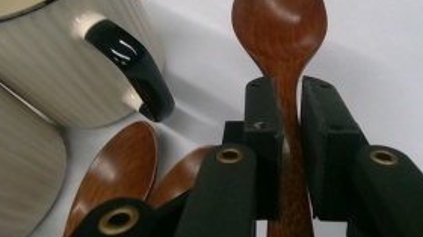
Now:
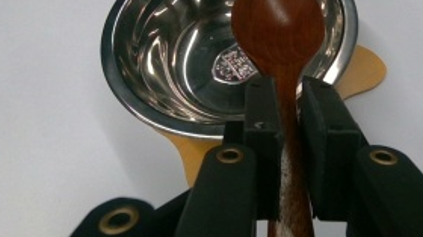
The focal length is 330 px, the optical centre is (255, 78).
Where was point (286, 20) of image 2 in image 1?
moved
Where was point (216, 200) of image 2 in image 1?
on the gripper
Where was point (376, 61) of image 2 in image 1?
out of view
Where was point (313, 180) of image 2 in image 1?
on the gripper
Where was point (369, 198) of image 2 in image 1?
on the gripper
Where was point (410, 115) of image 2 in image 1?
out of view
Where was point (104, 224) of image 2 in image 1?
on the gripper
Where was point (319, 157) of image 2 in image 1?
on the gripper
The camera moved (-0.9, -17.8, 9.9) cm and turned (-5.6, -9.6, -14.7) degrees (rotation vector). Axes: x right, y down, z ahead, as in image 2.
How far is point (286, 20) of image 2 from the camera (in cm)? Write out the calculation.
In image 1: it moved, so can't triangulate
Depth: about 14.9 cm
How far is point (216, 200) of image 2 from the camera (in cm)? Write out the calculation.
In image 1: it moves with the camera, so can't triangulate
Depth: about 5.7 cm
